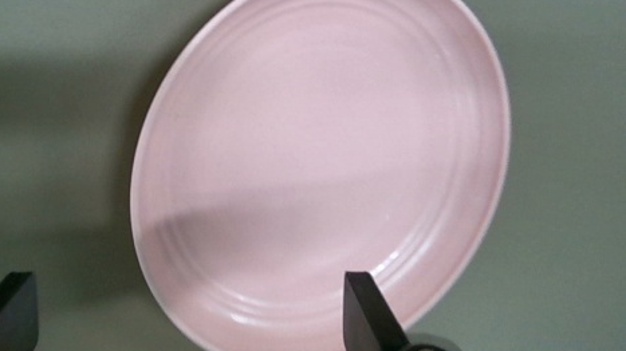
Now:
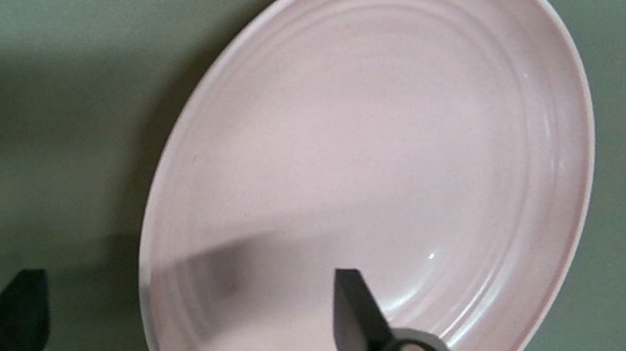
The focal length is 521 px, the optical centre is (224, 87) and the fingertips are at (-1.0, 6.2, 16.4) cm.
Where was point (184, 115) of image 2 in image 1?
[157, 100]
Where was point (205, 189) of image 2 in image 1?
[187, 160]
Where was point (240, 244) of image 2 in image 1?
[219, 205]
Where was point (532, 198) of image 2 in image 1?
[461, 166]
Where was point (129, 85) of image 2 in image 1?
[115, 75]
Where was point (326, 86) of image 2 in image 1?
[283, 71]
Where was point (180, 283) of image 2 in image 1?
[170, 235]
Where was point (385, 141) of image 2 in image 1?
[336, 118]
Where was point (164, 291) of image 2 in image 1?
[159, 238]
